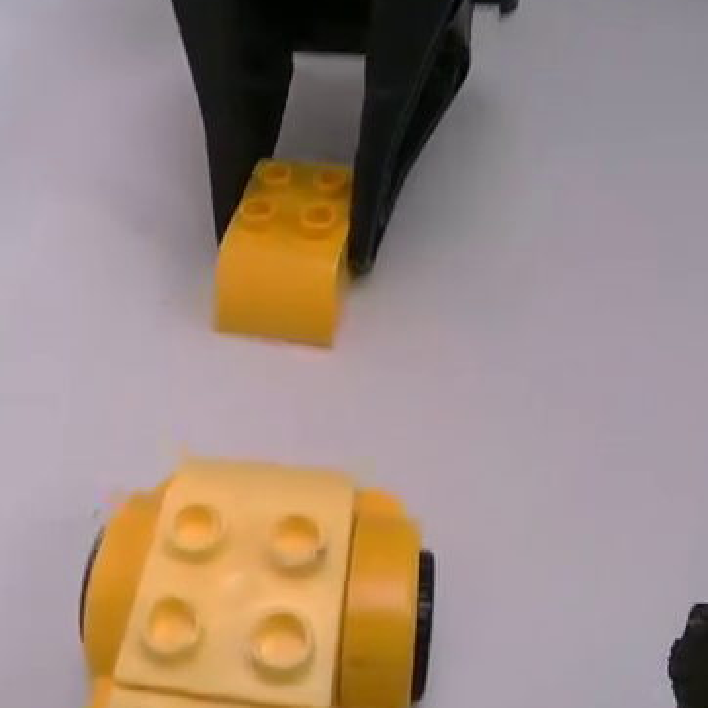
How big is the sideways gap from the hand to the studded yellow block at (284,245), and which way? 4 millimeters left
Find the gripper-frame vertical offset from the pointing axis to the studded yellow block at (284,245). 15 millimeters up
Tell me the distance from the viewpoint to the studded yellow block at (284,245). About 194 millimeters
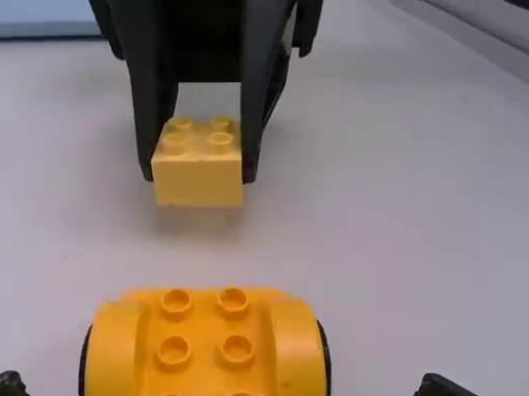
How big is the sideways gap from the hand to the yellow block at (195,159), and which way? 8 millimeters left
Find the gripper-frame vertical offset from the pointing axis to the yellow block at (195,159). 40 millimeters up
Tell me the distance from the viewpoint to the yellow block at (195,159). About 139 millimeters
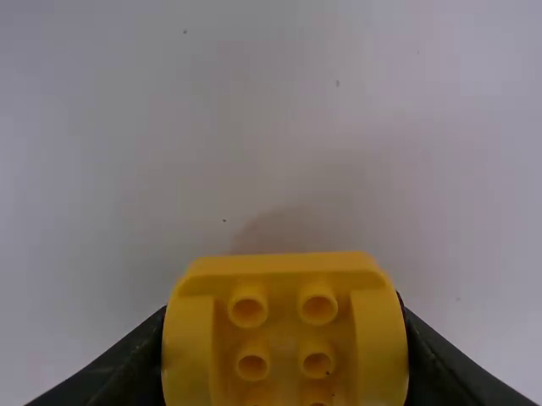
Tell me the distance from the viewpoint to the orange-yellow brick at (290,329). About 80 millimeters
